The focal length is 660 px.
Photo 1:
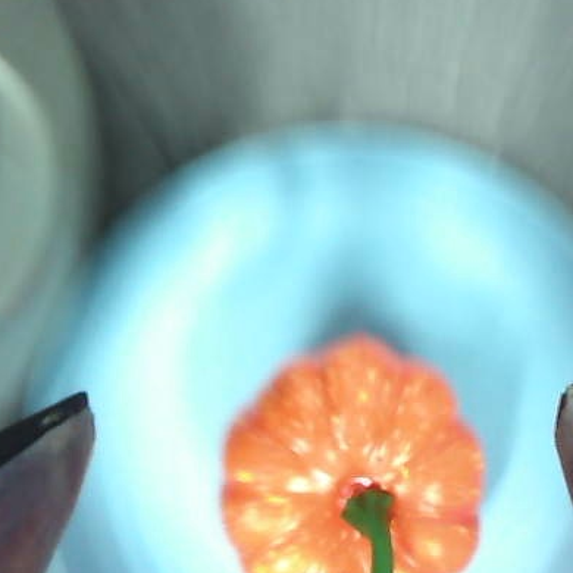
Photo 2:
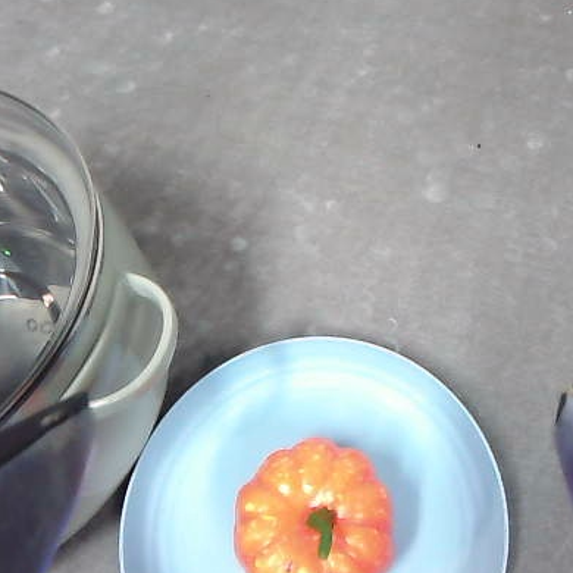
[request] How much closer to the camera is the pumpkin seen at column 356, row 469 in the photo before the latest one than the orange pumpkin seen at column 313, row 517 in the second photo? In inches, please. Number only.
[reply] 5.1
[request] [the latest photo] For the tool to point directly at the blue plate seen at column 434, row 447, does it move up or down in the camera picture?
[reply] down
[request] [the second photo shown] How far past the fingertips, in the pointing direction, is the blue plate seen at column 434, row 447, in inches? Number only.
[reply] 7.8
